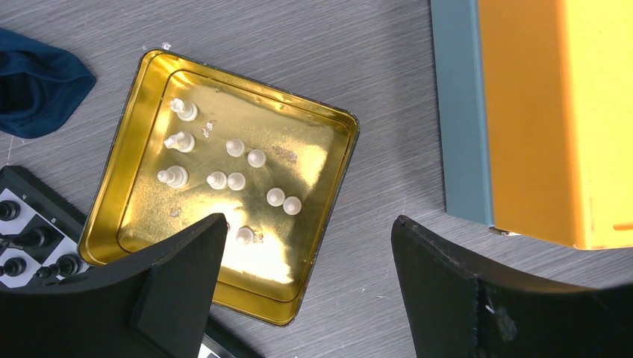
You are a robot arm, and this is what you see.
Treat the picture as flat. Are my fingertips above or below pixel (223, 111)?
Below
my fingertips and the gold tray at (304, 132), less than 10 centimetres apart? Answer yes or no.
No
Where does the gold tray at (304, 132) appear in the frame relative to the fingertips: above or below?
Above
